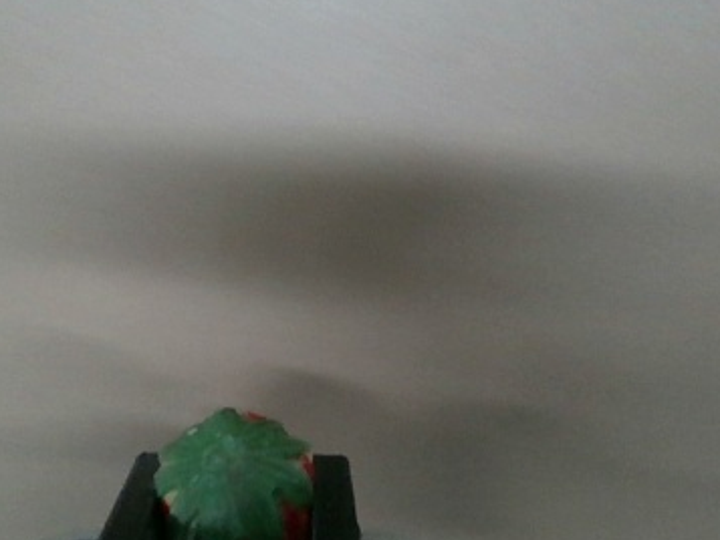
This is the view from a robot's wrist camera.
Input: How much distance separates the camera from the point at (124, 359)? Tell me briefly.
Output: The distance between the lens and the point at (124, 359) is 0.191m.
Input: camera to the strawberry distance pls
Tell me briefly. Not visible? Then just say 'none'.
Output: From the viewpoint of this photo, the strawberry is 0.136m away.
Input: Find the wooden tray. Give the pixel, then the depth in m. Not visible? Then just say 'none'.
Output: none
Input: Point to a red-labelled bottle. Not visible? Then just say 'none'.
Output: none
